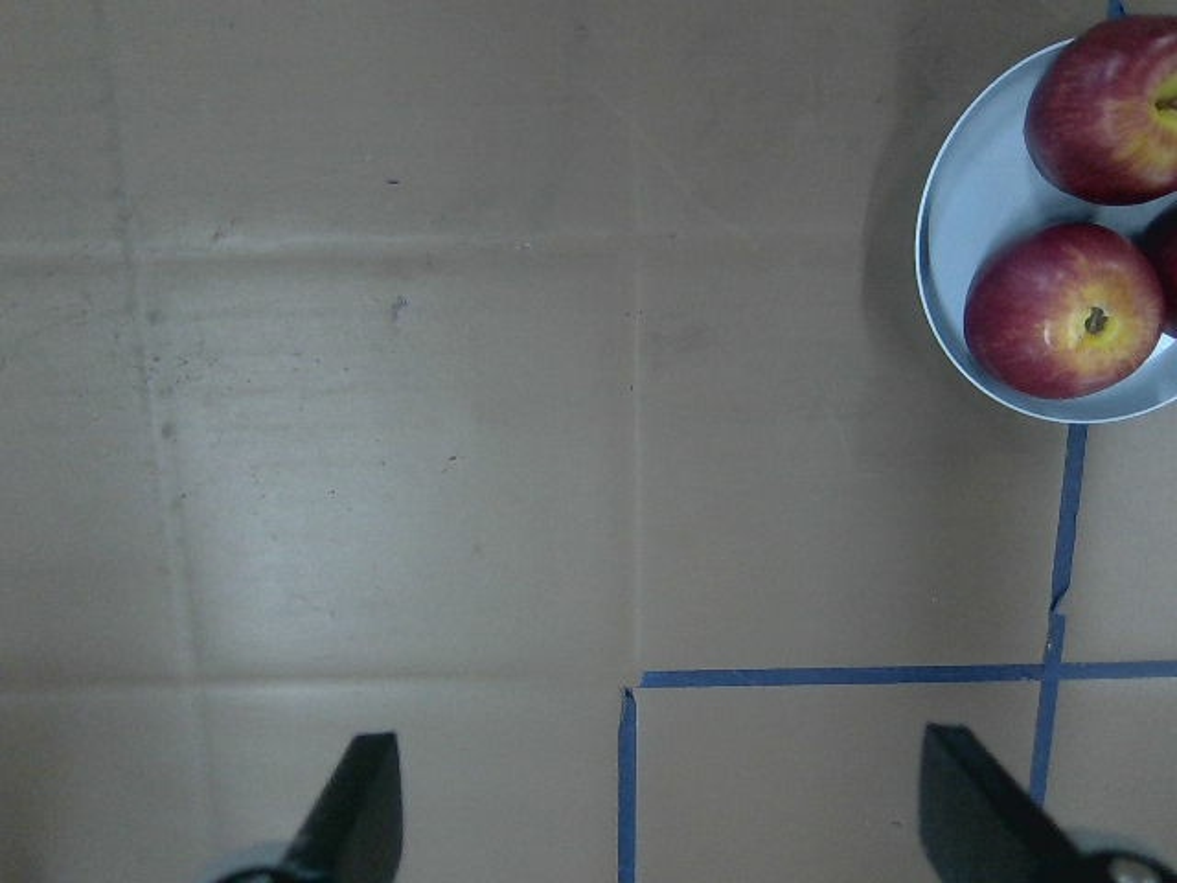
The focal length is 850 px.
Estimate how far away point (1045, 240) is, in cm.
37.4
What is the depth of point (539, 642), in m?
0.468
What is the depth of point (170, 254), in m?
0.422
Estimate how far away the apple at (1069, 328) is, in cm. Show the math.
Real size ≈ 7.4 cm
Opposite edges: (1031, 236), (1095, 391)
Apparent size = √((1095 − 1031)² + (391 − 236)²) = 168 px
Distance from the camera = focal length × real size / apparent size = 850 × 7.4 / 168 = 37.4 cm
